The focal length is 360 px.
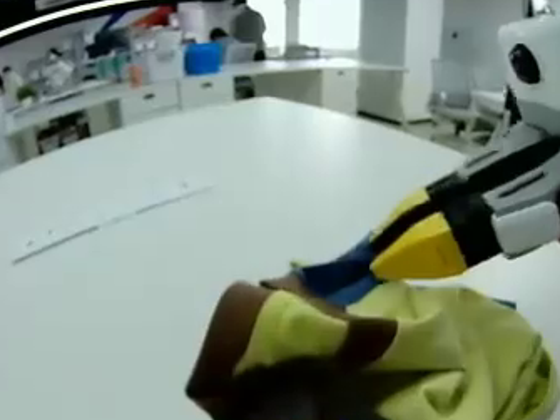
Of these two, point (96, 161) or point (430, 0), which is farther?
point (430, 0)

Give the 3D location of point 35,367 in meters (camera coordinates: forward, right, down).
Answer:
(0.208, -0.195, 0.108)

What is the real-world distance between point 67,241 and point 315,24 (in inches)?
220.08

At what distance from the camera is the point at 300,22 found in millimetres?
5271

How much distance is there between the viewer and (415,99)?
148.21 inches

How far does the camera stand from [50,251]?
36.4 centimetres

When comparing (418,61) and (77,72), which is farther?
(77,72)

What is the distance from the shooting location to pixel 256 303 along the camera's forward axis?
0.115m

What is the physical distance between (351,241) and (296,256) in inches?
2.34

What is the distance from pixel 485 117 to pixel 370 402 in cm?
245.7

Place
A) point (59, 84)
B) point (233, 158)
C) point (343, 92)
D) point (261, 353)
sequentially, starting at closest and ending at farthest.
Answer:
point (261, 353)
point (233, 158)
point (343, 92)
point (59, 84)

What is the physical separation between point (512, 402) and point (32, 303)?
15.71 inches

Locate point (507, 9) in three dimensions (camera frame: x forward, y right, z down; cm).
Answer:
(306.1, 250.3, -254.8)

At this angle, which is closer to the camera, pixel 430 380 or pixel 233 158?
pixel 430 380

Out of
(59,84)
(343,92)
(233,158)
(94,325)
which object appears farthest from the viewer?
(59,84)

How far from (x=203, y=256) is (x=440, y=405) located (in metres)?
0.259

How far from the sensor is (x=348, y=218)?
386mm

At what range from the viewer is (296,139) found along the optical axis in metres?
0.681

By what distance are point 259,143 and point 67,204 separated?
361mm

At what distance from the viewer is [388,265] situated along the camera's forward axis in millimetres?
168

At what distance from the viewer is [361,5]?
380.0 cm

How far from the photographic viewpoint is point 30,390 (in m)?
0.188

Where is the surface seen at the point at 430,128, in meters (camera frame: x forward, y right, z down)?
(3.536, 1.581, -0.941)
